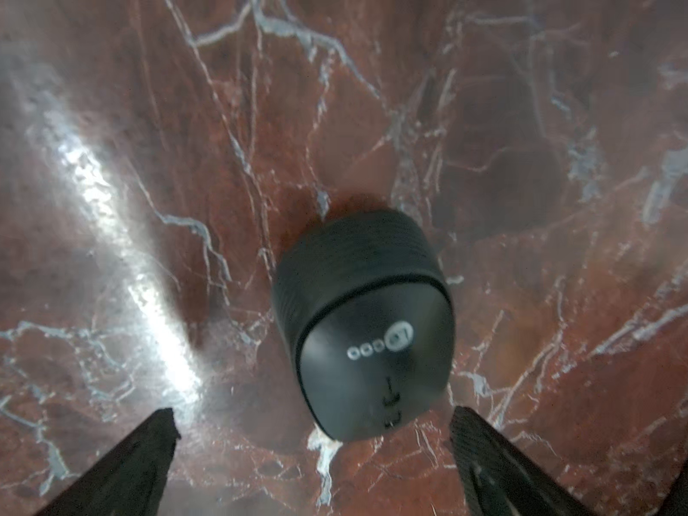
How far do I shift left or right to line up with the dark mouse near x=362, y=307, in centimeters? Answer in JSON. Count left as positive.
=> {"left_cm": -1.4}
